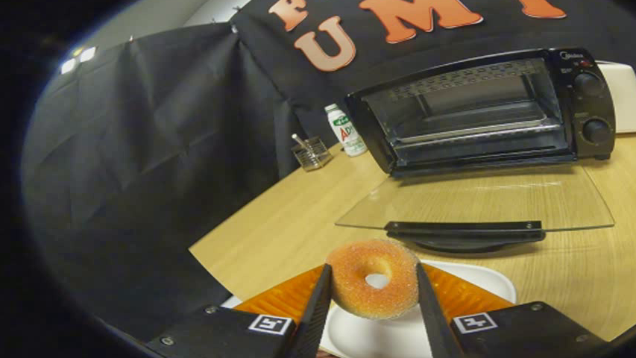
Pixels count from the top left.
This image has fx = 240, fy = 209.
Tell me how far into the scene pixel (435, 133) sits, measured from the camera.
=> 35.0 cm.
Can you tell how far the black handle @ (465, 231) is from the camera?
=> 17.1 cm.
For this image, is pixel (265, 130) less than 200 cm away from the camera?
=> Yes.
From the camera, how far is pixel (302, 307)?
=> 9.4 cm.
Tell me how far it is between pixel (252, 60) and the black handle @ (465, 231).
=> 144.4 cm.
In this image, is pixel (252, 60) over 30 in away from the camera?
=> Yes.
